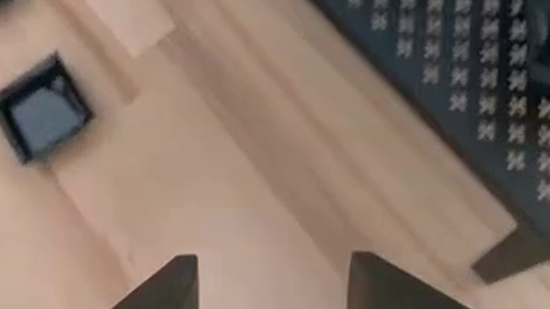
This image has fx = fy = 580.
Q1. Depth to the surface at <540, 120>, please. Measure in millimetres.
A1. 239 mm

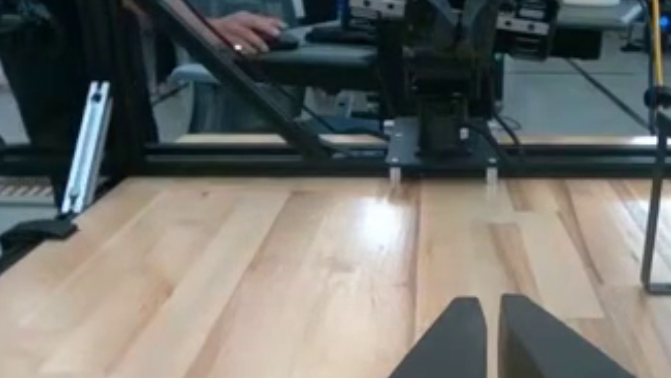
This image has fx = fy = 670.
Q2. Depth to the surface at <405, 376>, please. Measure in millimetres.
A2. 73 mm

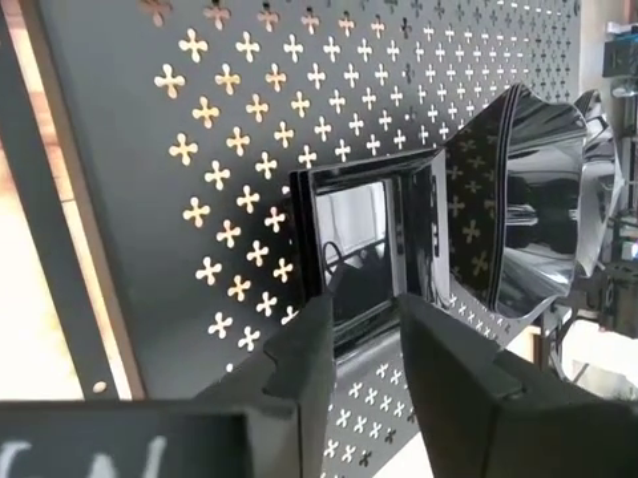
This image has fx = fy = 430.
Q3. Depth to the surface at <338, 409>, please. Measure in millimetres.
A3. 154 mm

